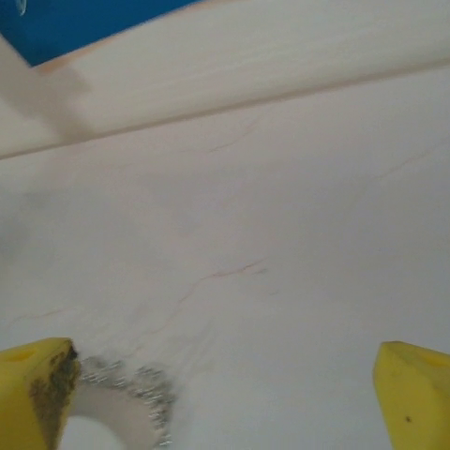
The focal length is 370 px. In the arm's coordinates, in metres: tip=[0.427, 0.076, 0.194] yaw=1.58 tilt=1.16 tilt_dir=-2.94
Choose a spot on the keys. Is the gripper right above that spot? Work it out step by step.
Keys: at (131, 386)
Where the gripper would land: (345, 444)
Gap right in the image ~ -0.169 m
Gap up in the image ~ 0.050 m
Image right, in the arm's axes = (cos(yaw), sin(yaw)) = (cos(1.58), sin(1.58)) = (-0.009, 1.000)
Image up, in the arm's axes = (-sin(yaw), cos(yaw)) = (-1.000, -0.009)
Move = gap right * image right + gap up * image up = -0.169 * (-0.009, 1.000) + 0.050 * (-1.000, -0.009) = (-0.048, -0.169) m
Target = tip + move = (0.427, 0.076) + (-0.048, -0.169) = (0.379, -0.093) m
Length of the move = sqrt((-0.048)**2 + (-0.169)**2) = 0.176 m
Lined up (within 0.02 m)? 0.176 >= 0.02, so no
